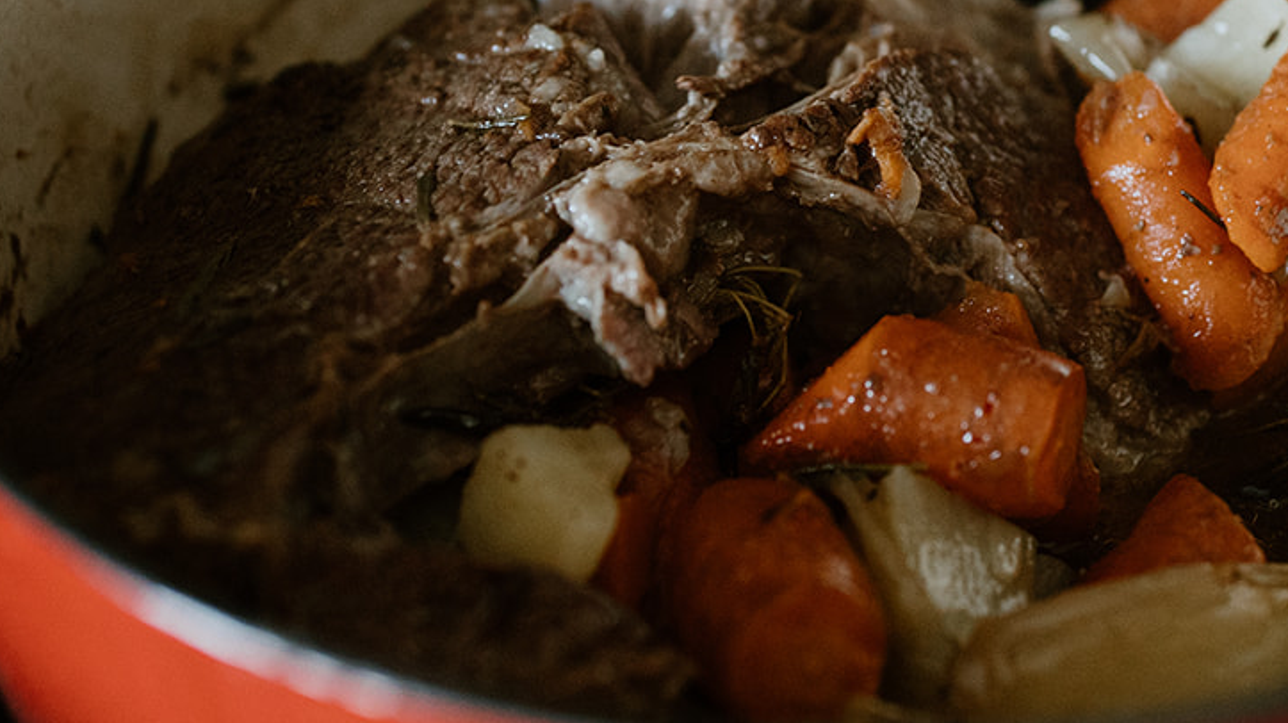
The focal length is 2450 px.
[request] The browned meat at 560,271 and the orange carrot at 939,415: distance? [centimeters] Round it.
[reply] 6 centimeters
[request] What would you say the width of the browned meat at 560,271 is?
Options: 11 centimeters | 17 centimeters
[reply] 11 centimeters
[request] Would a ruler show the orange carrot at 939,415 as wider than 5 centimeters?
Options: No | Yes
[reply] No
[request] How long is the browned meat at 560,271 in reality?
Options: 16 centimeters | 76 centimeters | 35 centimeters | 163 centimeters
[reply] 16 centimeters
